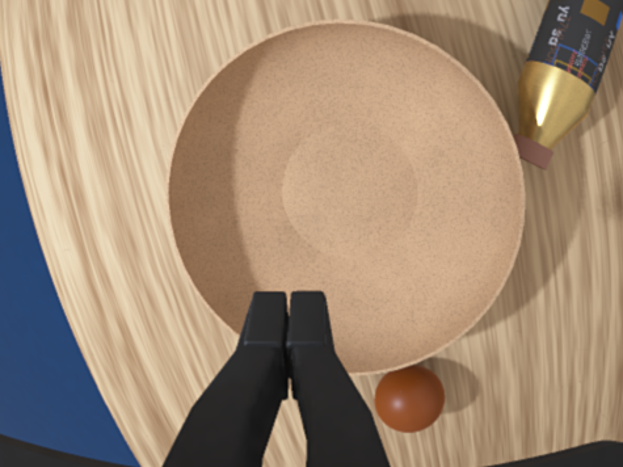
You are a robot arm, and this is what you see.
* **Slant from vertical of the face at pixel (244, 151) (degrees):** 58°
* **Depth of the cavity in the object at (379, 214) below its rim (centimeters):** 6.7 cm
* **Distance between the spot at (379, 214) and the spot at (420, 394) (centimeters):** 13.8 cm
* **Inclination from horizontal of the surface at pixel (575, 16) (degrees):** 28°
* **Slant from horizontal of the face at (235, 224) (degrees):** 35°
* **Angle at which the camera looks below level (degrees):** 71°
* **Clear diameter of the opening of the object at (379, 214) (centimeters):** 21.9 cm
